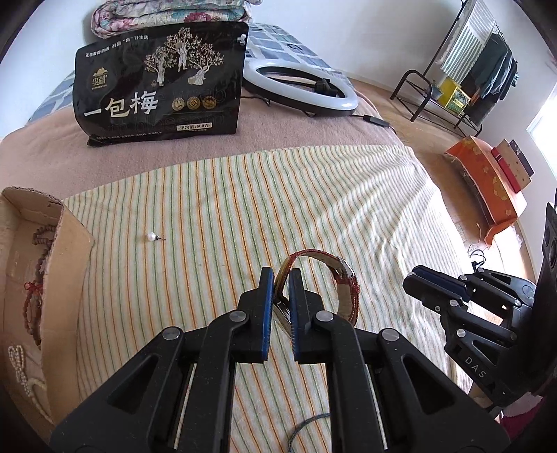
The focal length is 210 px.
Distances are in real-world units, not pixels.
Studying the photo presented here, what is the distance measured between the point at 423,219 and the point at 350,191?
0.140m

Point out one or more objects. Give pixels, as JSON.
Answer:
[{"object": "cardboard box", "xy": [66, 265]}]

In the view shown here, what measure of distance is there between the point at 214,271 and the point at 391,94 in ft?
7.175

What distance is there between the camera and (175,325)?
146 mm

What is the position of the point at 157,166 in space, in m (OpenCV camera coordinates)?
(-0.145, -0.063, 0.220)

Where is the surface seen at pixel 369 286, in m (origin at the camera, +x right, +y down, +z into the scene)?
(0.095, 0.070, 0.206)

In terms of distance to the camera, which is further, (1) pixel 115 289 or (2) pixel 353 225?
(2) pixel 353 225

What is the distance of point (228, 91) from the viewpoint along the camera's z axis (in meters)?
0.219

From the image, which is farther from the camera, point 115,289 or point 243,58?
point 243,58

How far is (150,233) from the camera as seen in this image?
6.88 inches

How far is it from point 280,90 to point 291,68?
205 millimetres

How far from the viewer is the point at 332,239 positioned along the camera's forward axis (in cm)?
22.1

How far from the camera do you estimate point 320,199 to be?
0.796 feet

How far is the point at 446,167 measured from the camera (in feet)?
3.801

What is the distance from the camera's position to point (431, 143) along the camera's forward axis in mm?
1270

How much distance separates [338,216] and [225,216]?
0.124 m

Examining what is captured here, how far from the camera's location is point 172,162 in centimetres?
22.8

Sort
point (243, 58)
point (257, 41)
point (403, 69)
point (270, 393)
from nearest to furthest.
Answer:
point (270, 393) < point (243, 58) < point (257, 41) < point (403, 69)
